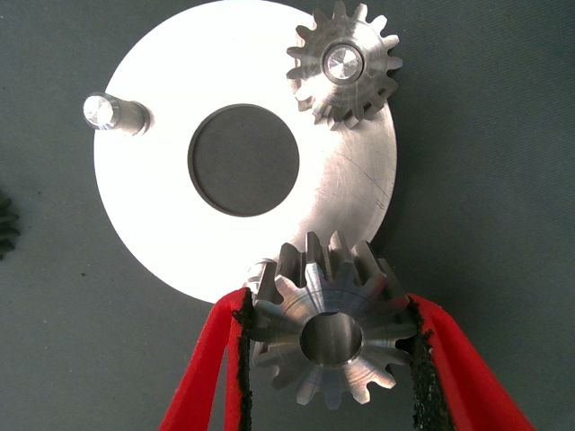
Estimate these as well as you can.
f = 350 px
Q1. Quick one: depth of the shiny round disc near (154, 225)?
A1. 16.0 centimeters

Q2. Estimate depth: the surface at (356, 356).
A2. 8.5 centimeters

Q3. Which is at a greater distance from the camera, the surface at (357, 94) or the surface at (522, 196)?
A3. the surface at (522, 196)

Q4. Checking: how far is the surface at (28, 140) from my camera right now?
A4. 16.2 centimeters

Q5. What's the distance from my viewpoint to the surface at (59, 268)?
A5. 17.0 centimeters

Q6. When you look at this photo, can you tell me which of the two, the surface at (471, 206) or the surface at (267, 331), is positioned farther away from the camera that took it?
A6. the surface at (471, 206)

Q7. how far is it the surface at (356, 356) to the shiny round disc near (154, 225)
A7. 11.3 centimeters

